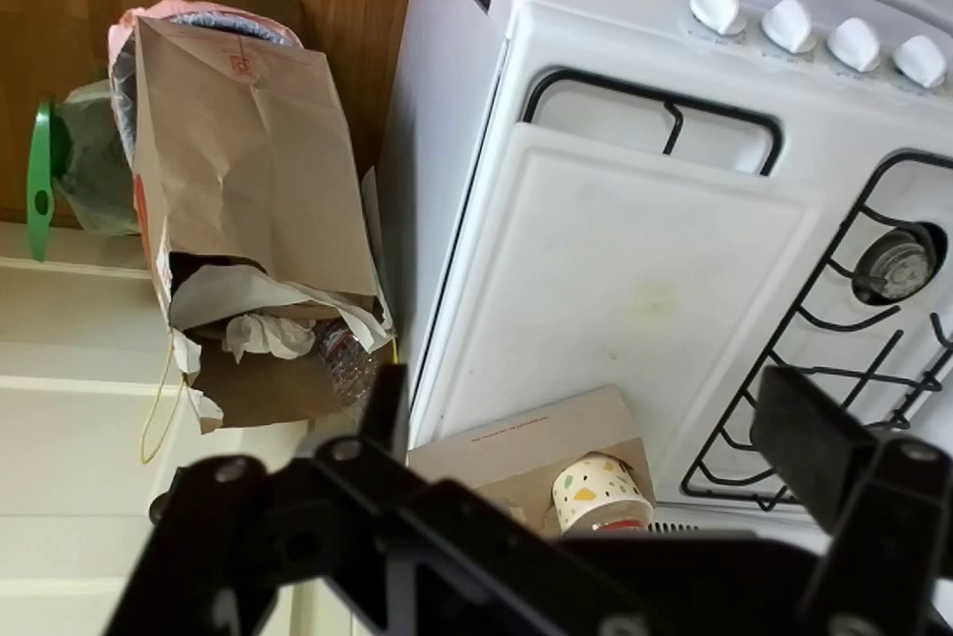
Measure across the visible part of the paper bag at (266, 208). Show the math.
Physical size ≈ 23.5 cm
Endpoints: (144, 236), (358, 188)
Size in the image = sqrt((358 - 144)^2 + (236 - 188)^2) = 219 px
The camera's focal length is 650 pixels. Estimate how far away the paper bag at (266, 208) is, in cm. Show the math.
Distance = focal length * physical size / size in the image = 650 * 23.5 / 219 = 69.7 cm
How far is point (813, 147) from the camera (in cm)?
52.0
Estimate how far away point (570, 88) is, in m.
0.461
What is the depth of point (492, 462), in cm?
59.8
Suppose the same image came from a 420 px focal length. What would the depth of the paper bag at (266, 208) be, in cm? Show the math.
Distance = focal length * physical size / size in the image = 420 * 23.5 / 219 = 45.1 cm
